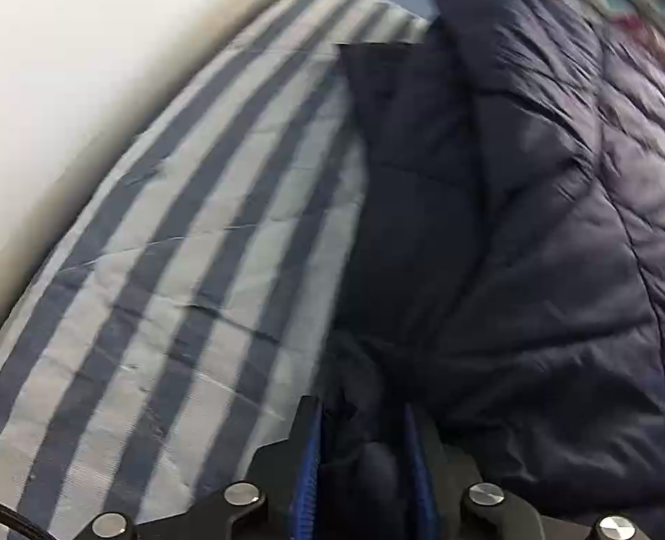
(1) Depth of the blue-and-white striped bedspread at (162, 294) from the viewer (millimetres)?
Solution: 126
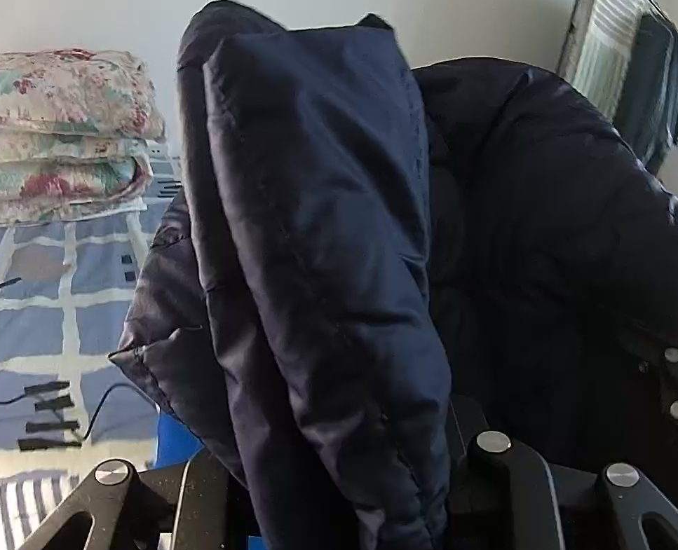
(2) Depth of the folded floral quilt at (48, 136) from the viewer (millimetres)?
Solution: 671
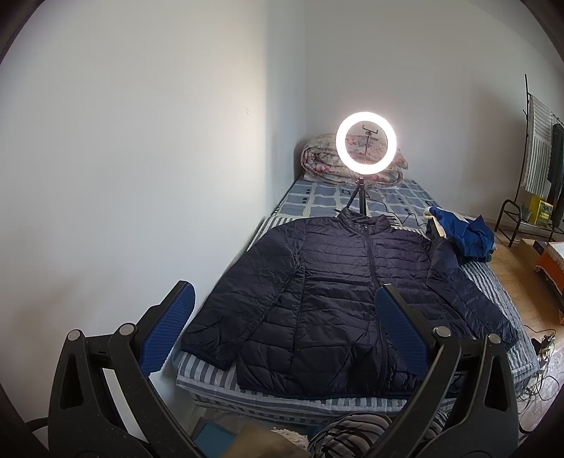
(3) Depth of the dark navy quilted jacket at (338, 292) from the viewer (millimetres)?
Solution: 540
